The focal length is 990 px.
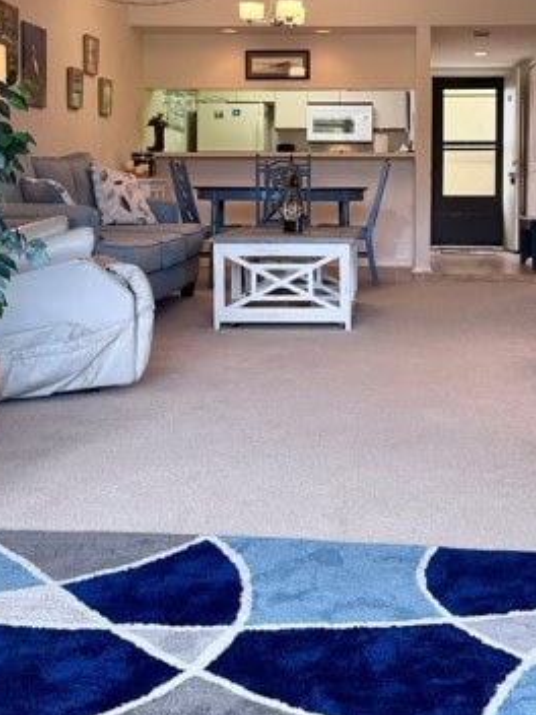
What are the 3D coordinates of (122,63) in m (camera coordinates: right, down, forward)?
(-1.38, -2.77, 9.14)

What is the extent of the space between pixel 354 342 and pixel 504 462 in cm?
227

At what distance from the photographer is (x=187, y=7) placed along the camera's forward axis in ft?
29.8

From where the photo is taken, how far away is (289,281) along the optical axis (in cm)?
578

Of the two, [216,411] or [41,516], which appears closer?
[41,516]

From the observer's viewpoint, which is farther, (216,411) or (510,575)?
(216,411)

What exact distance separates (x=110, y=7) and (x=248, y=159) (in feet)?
6.43

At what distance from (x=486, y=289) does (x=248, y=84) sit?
3793mm

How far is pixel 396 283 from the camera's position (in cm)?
815

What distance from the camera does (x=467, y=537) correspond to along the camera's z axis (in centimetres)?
236

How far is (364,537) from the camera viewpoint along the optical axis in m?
2.38

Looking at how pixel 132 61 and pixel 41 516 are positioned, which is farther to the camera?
pixel 132 61

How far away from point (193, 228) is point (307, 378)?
10.0ft

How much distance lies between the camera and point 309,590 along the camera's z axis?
208 cm

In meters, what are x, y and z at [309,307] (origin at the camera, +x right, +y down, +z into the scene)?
(0.25, -0.31, 6.00)

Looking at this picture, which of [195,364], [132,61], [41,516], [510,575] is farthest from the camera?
[132,61]

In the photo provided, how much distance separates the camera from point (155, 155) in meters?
9.24

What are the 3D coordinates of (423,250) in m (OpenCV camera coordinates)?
(1.47, -1.01, 9.26)

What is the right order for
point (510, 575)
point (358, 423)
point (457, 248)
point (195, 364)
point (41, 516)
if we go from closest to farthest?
1. point (510, 575)
2. point (41, 516)
3. point (358, 423)
4. point (195, 364)
5. point (457, 248)

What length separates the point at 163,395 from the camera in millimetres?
3929

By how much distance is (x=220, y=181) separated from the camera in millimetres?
9970

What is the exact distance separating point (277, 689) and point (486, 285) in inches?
259

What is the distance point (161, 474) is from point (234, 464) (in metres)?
0.22
